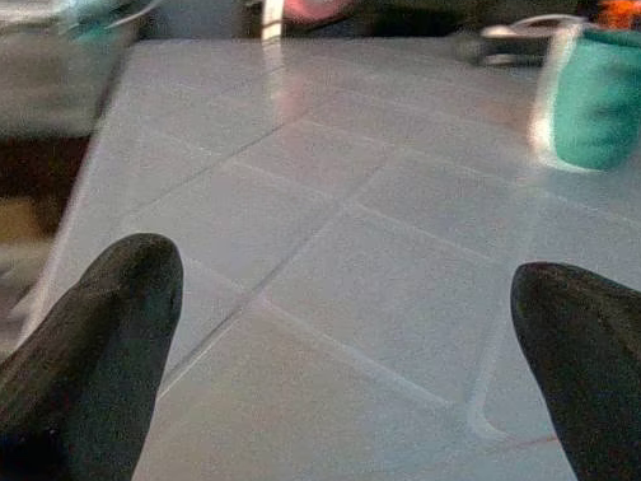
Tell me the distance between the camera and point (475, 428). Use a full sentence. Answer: The camera sees point (475, 428) at a depth of 7.6 in.
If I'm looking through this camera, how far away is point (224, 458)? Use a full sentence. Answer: The distance from the camera to point (224, 458) is 6.9 in.
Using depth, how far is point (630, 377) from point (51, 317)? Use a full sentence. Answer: Going straight from point (630, 377) to point (51, 317) covers 3.1 in.
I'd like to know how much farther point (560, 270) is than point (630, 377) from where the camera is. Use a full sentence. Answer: Relative to point (630, 377), point (560, 270) is further back by 1.0 in.
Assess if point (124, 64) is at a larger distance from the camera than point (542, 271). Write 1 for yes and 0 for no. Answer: 1
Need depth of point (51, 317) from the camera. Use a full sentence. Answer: The depth of point (51, 317) is 2.8 in.
